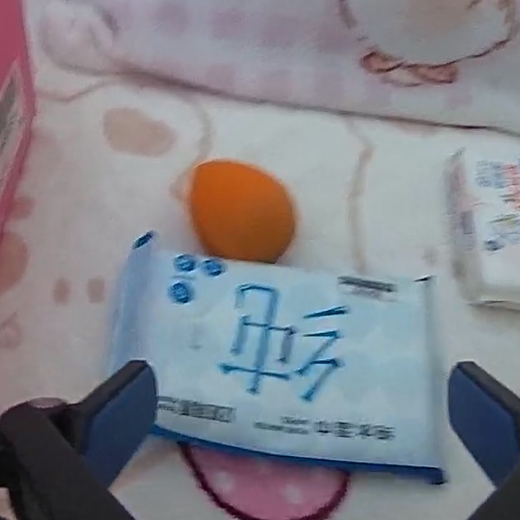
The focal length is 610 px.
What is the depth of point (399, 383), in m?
0.215
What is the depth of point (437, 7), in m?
0.296
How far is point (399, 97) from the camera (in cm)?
31.7
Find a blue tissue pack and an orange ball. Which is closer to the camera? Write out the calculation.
Blue tissue pack: at (265, 358), depth ≈ 20.7 cm
Orange ball: at (242, 213), depth ≈ 23.1 cm
Depths: 20.7 < 23.1
Closer to the camera: blue tissue pack
